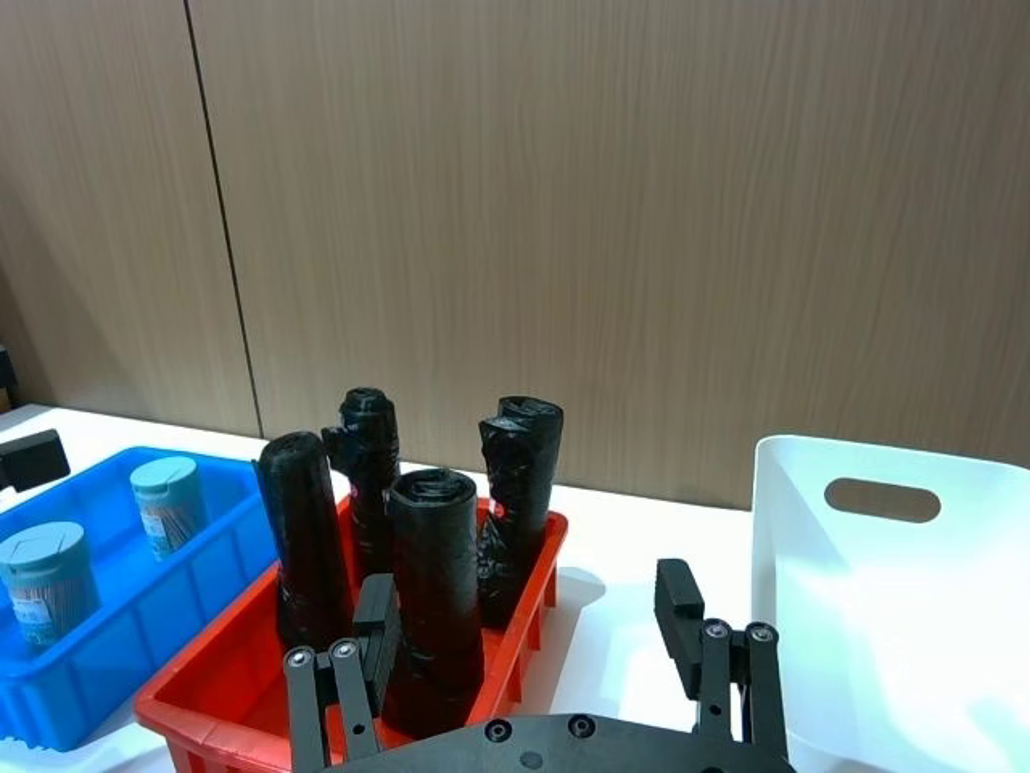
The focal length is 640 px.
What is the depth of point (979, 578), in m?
0.468
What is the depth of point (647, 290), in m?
0.566
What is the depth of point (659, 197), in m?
0.535
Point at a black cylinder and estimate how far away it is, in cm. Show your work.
Pixel: (313, 604)
Endpoints: (277, 545), (338, 537)
Size in pixels = √((338 − 277)² + (545 − 537)²) = 62 px
True size ≈ 3.6 cm
Depth = focal length × true size ÷ size in pixels = 640 × 3.6 ÷ 62 = 37.2 cm
